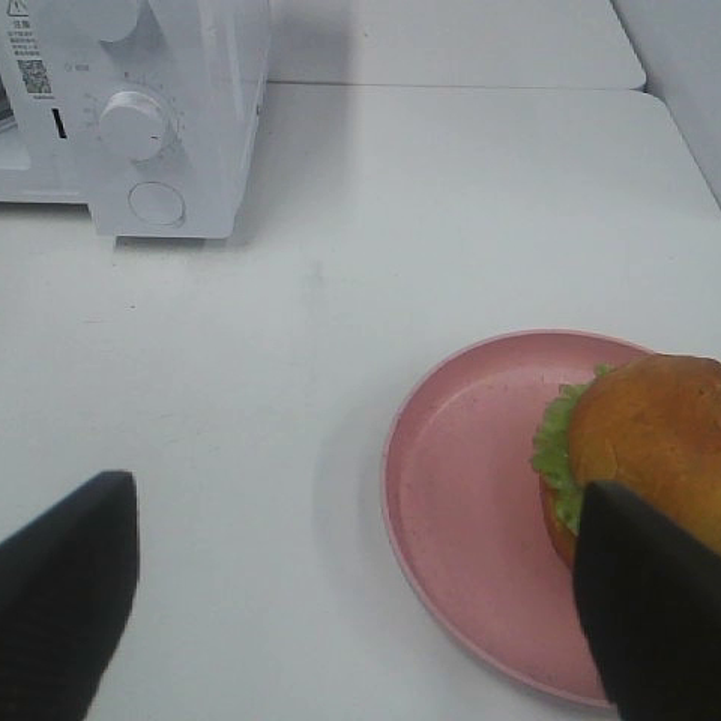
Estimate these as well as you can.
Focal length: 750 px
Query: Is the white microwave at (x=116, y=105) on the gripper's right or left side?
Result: left
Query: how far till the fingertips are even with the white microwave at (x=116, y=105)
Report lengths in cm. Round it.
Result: 35
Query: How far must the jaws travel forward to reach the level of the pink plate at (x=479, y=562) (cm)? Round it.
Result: 21
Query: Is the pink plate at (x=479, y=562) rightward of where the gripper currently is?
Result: Yes
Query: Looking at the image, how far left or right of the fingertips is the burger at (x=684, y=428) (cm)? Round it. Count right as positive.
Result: 13
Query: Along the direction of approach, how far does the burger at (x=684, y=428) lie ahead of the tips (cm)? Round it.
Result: 18
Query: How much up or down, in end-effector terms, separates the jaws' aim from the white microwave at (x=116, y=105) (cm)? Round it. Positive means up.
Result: 5
